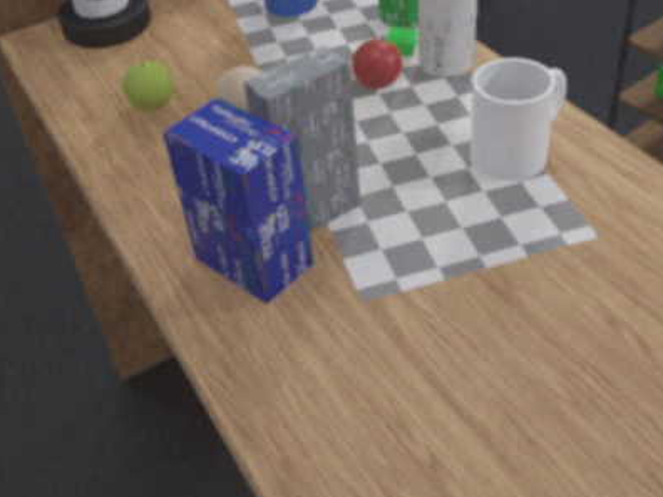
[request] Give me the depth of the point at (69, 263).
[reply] 2.057 meters.
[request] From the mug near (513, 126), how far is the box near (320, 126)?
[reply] 0.193 meters.
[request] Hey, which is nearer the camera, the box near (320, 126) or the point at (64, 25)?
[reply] The box near (320, 126).
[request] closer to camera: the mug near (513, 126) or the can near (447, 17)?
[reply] The mug.
